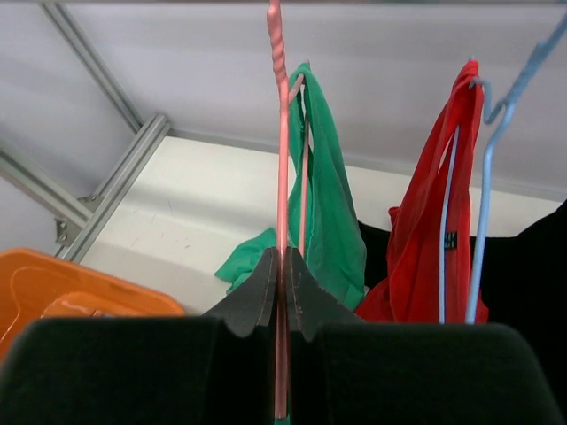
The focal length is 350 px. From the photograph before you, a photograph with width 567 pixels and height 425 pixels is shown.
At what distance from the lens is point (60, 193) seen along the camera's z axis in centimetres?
61.5

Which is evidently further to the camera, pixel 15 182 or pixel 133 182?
pixel 133 182

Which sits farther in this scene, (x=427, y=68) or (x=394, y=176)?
(x=394, y=176)

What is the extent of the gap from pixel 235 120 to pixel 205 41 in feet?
0.607

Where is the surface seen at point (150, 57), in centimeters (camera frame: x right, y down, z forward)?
(-26.8, -31.7, 68.4)

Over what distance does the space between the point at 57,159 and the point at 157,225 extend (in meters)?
0.247

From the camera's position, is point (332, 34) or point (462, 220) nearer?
point (462, 220)

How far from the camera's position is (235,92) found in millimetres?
684

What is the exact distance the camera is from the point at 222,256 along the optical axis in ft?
2.102

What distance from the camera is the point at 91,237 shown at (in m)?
0.700

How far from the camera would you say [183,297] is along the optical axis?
609mm

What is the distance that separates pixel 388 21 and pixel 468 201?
31.3cm

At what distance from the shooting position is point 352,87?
0.579 metres

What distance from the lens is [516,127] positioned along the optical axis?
1.767 ft

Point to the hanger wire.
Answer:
[282, 177]

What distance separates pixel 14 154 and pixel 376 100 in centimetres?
58.7

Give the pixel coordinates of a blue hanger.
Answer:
[483, 221]

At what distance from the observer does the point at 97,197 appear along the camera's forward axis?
2.360 feet

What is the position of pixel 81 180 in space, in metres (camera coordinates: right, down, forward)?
(-0.451, -0.082, 0.760)
